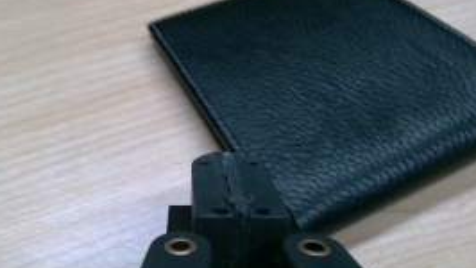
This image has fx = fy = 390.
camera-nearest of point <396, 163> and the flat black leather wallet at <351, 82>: Point <396, 163>
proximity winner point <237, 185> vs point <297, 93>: Point <237, 185>
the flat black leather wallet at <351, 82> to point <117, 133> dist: 9 centimetres
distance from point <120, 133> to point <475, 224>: 12 centimetres
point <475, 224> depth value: 13 centimetres
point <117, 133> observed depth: 14 centimetres
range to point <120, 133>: 14 centimetres
